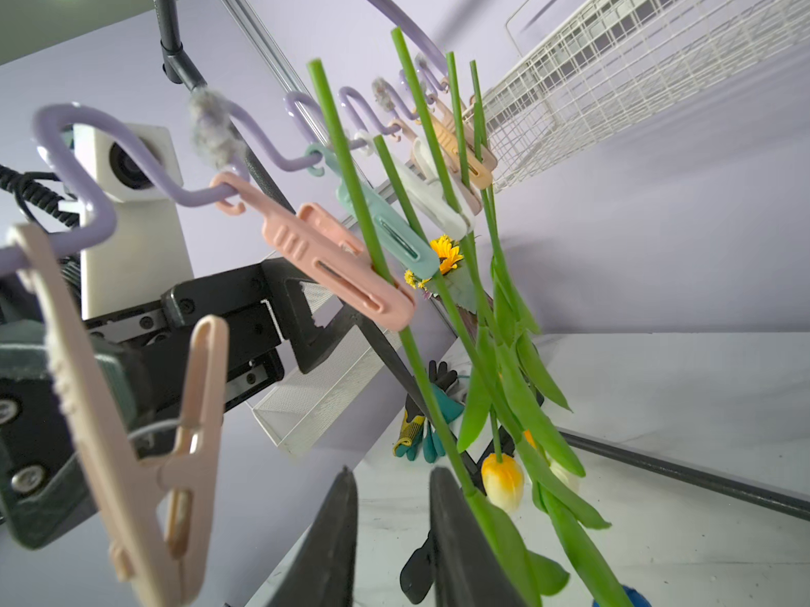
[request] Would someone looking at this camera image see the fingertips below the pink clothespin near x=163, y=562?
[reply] No.
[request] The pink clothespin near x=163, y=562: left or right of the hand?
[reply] Pretty sure it's left.
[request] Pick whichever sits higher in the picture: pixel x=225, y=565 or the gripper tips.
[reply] The gripper tips are higher in the picture.
